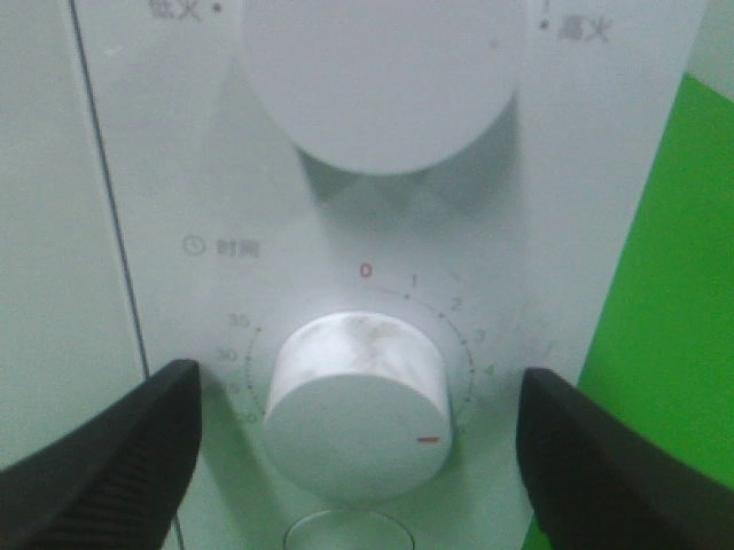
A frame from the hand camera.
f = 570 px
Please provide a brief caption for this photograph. Robot gripper approaching an appliance's timer knob
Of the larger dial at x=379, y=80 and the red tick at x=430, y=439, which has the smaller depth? The larger dial
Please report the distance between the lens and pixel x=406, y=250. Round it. Approx. 11 cm
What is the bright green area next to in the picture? The pale control panel, on its right
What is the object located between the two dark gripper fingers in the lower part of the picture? It is a round, silver-white control knob.
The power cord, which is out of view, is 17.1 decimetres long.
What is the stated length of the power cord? The power cord is stated to be 17.1 decimetres long.
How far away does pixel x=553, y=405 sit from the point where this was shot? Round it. Approx. 10 cm
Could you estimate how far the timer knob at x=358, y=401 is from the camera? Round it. Approx. 11 cm
